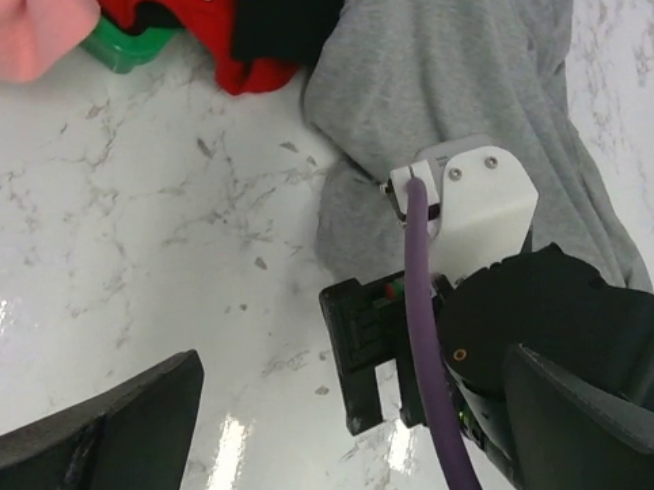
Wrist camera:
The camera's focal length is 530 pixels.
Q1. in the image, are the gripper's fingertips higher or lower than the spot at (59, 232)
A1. lower

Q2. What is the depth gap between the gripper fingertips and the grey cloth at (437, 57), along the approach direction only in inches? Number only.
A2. 13.7

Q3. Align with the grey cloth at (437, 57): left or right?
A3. right

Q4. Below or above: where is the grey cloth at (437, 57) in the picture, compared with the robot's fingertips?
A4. above

